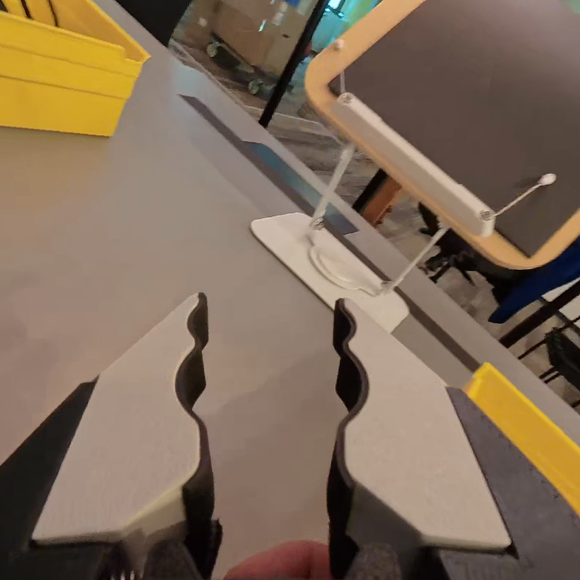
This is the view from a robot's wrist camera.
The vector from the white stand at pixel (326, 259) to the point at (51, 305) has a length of 357 mm.
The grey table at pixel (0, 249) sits 293 mm from the camera.
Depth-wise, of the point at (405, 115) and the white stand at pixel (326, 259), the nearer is the point at (405, 115).
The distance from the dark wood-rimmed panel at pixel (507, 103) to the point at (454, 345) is 311 mm.
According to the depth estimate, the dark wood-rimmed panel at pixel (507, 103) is 477 mm from the camera.
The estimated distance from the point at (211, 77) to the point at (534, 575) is 4167 mm.
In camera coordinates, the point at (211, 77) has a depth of 3721 mm.
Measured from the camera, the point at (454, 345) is 606 mm away.
